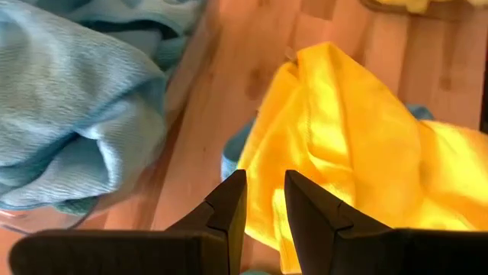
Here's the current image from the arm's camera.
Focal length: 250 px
To grab the teal towel near 90,50, should the gripper move toward the left or right side of the image?
a: left
b: right
Answer: a
In a left-right mirrored copy of this photo, which side shows the yellow cloth near 400,164, right or left?
a: right
b: left
Answer: b
